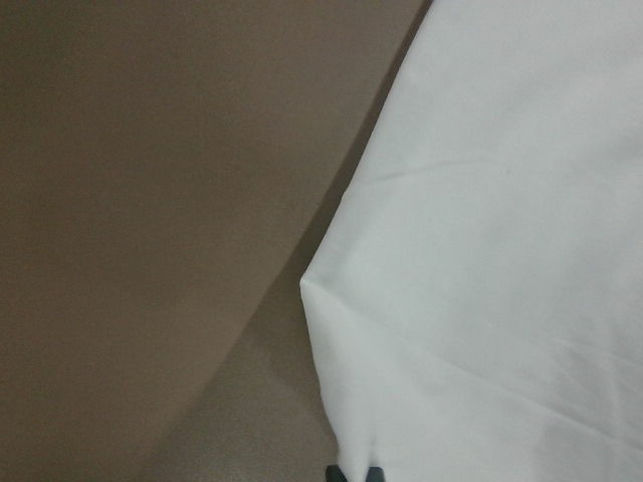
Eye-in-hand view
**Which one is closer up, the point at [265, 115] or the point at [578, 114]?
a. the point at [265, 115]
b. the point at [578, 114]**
a

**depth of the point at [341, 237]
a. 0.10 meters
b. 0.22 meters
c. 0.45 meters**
b

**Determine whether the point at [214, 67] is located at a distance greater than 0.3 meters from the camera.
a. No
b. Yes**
a

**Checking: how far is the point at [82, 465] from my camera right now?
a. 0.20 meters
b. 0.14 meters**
a

